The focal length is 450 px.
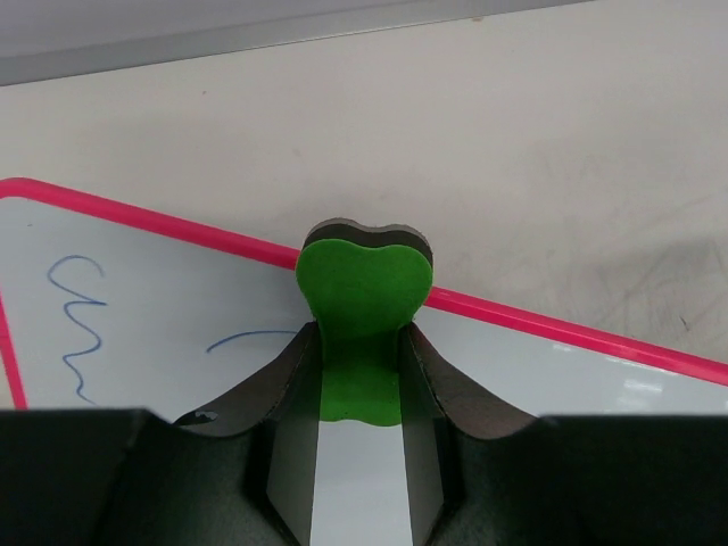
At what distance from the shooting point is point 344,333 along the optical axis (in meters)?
0.14

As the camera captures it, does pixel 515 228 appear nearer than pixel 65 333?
No

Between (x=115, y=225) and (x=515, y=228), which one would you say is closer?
(x=115, y=225)

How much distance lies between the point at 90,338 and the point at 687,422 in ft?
0.60

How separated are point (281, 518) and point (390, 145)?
319 mm

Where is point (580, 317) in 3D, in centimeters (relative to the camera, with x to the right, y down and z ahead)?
(17.0, 3.0, 35.2)

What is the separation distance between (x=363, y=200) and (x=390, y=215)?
0.95 inches

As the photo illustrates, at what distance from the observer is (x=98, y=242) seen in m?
0.15

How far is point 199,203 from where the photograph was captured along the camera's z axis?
336 mm

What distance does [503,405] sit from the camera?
8.2 centimetres

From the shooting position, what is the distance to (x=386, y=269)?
0.13 m

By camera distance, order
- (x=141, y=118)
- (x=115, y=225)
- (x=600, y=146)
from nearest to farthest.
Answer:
1. (x=115, y=225)
2. (x=141, y=118)
3. (x=600, y=146)

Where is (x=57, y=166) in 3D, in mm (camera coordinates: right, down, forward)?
(-233, -85, 332)

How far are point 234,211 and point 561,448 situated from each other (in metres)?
0.33

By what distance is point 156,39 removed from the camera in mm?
356

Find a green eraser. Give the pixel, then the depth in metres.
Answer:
(363, 306), 0.131 metres

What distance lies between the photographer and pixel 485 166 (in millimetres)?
359

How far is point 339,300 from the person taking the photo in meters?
0.13
